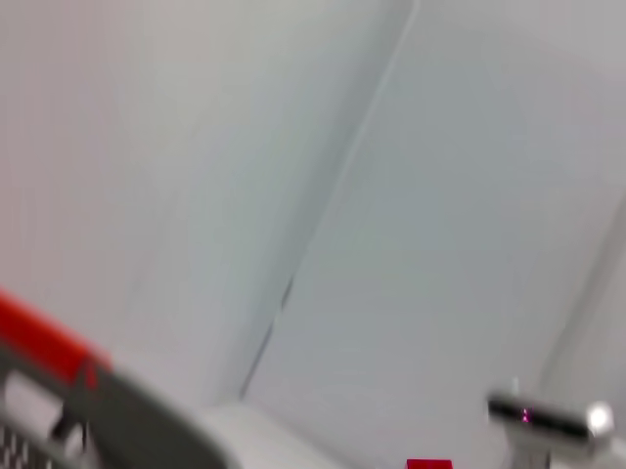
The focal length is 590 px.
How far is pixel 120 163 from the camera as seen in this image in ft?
1.71

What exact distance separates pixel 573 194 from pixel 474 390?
32.6cm

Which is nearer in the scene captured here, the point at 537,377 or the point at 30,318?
the point at 30,318

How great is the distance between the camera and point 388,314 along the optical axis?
0.95 metres

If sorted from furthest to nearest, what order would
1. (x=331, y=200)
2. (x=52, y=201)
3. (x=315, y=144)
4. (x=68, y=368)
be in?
(x=331, y=200), (x=315, y=144), (x=52, y=201), (x=68, y=368)

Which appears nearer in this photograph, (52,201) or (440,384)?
(52,201)

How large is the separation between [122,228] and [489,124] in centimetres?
60.4

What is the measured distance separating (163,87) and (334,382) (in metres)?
0.59

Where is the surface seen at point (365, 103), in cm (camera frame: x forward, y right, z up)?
(94.9, 9.3, 21.5)

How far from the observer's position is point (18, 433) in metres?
0.39

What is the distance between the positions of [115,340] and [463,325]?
20.69 inches

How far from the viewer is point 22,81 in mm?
412

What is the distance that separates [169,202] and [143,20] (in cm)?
18.9

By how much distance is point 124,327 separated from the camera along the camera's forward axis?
2.062ft

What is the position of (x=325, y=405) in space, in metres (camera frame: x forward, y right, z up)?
(0.962, 0.030, -0.271)

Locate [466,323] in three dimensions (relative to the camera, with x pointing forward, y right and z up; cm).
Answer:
(91.3, 24.3, -13.1)

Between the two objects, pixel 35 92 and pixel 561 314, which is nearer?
pixel 35 92

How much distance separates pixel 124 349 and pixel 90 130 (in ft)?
0.87

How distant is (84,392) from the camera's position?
0.38 metres

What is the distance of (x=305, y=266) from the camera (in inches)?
38.89

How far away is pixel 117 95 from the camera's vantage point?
0.49 m

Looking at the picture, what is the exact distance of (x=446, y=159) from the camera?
0.94 metres

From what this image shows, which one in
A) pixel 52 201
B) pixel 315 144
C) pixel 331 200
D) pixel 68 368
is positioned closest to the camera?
pixel 68 368
